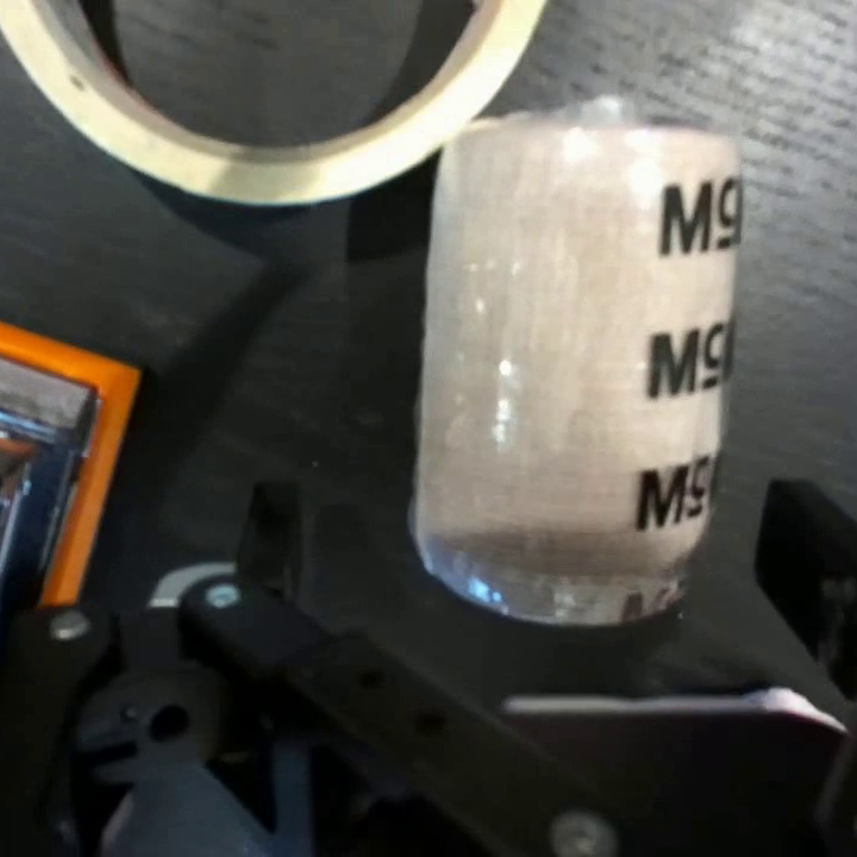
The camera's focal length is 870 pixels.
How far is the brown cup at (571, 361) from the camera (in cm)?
14.0
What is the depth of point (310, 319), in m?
0.176
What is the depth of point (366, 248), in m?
0.173
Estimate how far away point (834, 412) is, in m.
0.184
